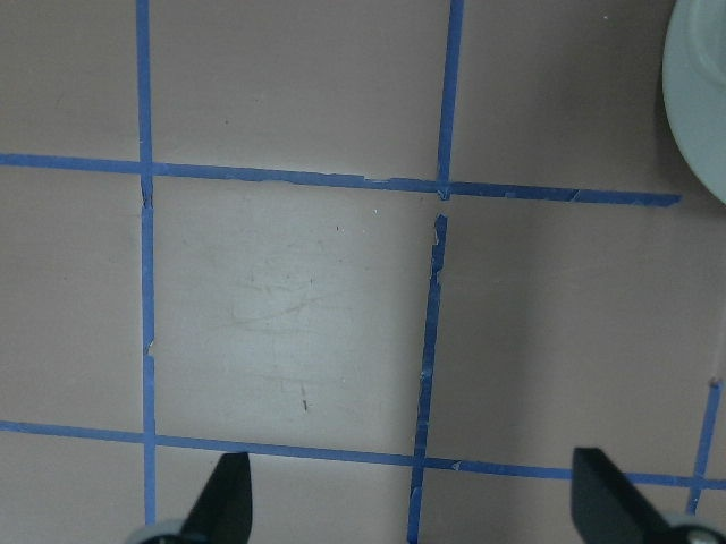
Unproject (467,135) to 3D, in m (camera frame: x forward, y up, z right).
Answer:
(0.397, 0.103, 0.076)

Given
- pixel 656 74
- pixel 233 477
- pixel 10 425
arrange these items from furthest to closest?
pixel 10 425
pixel 656 74
pixel 233 477

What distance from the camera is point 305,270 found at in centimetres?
42.4

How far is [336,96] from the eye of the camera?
396 mm

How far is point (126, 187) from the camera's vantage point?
0.417m

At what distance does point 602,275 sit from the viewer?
41.3 cm

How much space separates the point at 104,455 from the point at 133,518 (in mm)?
66

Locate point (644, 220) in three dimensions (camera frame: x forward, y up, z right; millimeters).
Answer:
(403, 39, 213)

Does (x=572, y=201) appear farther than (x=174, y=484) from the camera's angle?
No

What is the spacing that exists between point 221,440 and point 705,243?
0.427m

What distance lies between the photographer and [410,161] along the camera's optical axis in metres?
0.403

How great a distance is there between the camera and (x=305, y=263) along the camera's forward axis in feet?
1.387

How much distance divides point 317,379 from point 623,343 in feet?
0.826

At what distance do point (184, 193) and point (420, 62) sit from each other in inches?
8.19

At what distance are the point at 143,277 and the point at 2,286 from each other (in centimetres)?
12.2

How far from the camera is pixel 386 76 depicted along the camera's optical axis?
0.392 meters

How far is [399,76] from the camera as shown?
1.284 feet

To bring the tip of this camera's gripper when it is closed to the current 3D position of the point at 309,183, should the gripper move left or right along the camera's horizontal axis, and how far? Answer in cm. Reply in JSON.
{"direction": "left", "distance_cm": 5.8}

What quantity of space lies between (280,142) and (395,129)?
8.9cm

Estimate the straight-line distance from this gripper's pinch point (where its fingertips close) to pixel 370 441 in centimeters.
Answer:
30.3

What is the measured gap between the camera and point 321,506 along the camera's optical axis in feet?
1.525

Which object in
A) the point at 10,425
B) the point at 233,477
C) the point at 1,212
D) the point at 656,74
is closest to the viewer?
the point at 233,477

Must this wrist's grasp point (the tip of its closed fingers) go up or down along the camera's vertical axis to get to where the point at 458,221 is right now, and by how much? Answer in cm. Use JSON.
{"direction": "up", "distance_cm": 9.7}

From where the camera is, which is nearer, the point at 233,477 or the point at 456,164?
the point at 233,477

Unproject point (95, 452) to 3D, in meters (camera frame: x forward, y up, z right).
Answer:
(0.465, -0.162, -0.242)

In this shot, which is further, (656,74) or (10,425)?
(10,425)

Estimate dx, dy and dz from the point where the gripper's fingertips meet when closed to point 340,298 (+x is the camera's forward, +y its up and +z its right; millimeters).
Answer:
(266, 36, -34)
